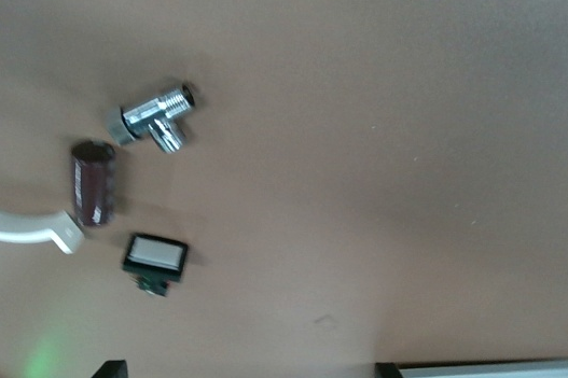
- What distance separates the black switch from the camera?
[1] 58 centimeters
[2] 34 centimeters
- 2
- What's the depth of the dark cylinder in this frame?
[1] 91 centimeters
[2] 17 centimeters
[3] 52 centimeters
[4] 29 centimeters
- 4
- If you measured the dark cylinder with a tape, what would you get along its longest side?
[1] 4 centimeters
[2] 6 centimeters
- 2
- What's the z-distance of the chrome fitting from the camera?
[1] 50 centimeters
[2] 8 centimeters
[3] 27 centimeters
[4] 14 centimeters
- 3
